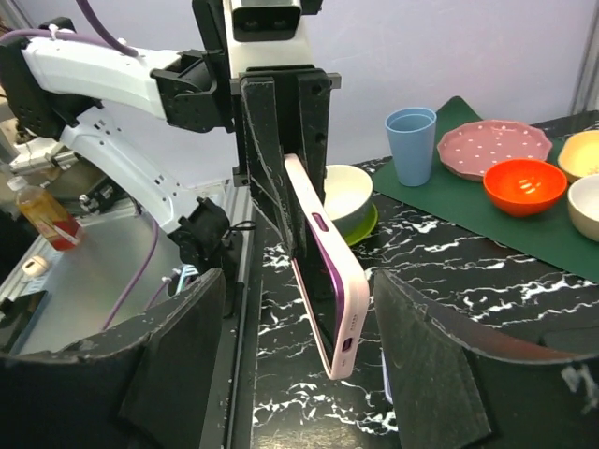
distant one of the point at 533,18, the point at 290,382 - The point at 533,18
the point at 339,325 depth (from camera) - 16.6 centimeters
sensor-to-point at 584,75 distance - 72.6 centimeters
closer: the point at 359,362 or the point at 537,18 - The point at 359,362
